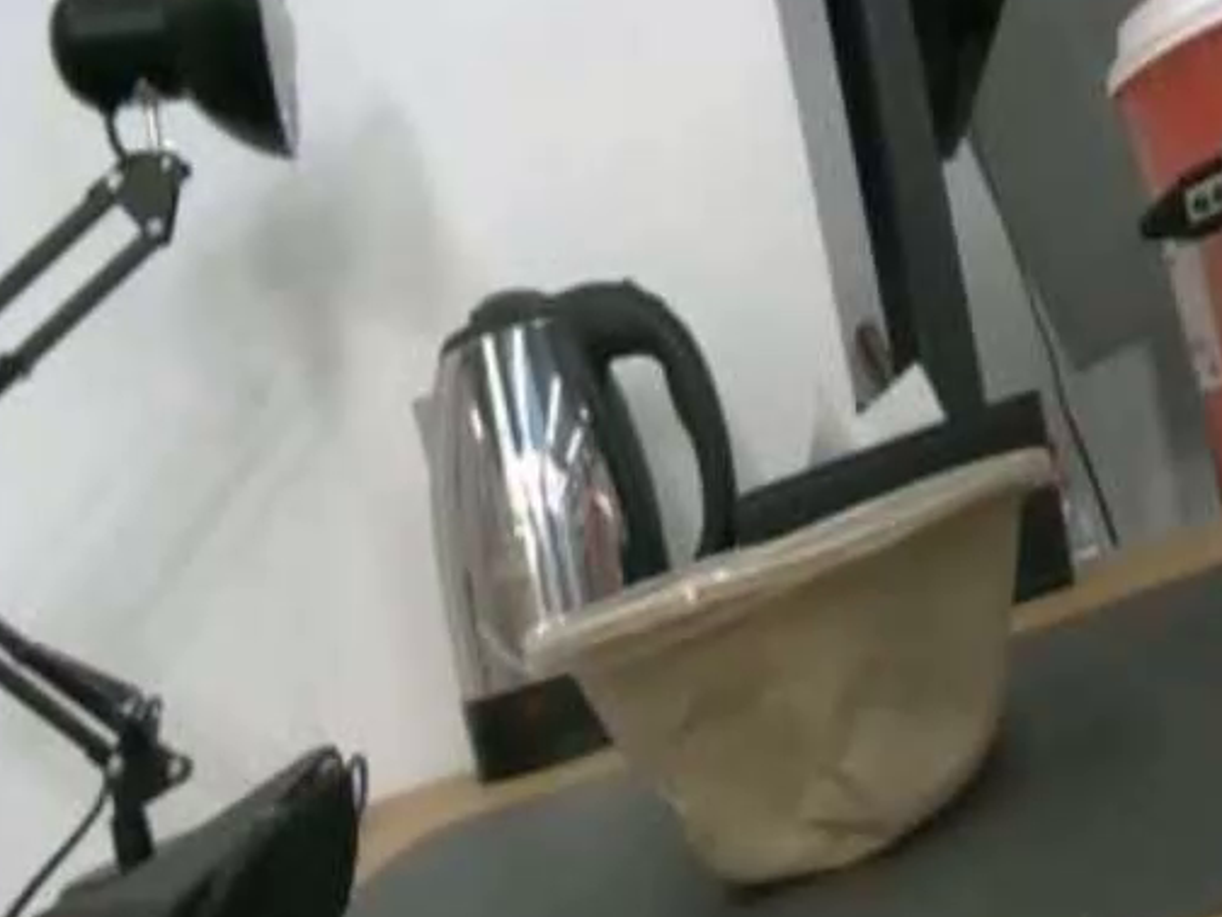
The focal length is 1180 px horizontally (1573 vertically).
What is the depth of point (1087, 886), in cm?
28.8
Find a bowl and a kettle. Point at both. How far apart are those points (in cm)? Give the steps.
Bowl: pixel (798, 687), depth ≈ 31.1 cm
Kettle: pixel (549, 530), depth ≈ 78.2 cm
Difference in the image plane ≈ 15.5 cm
Depth difference = 78.2 - 31.1 = 47.1 cm
Total distance = sqrt(difference in the image plane^2 + depth difference^2) = sqrt(15.5^2 + 47.1^2) = 49.6 cm
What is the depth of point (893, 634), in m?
0.32
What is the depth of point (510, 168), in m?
0.89
